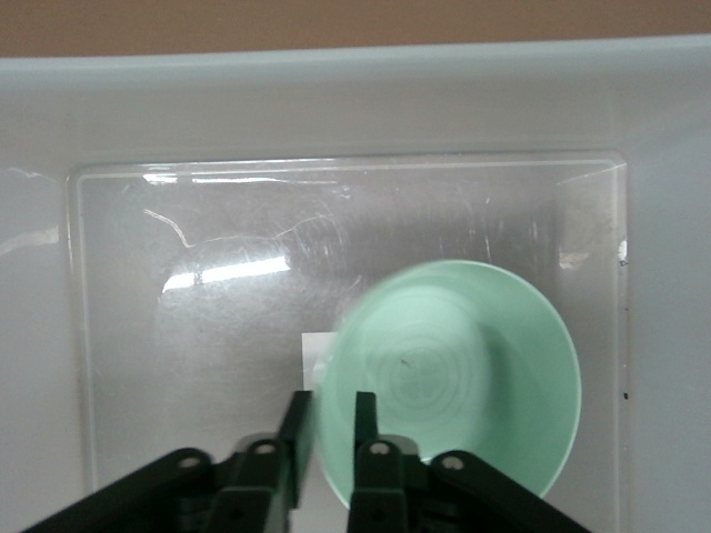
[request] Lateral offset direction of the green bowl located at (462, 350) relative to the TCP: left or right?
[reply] Right.
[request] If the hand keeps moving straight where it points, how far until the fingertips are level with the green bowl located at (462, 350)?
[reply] Close to 5.0 cm.
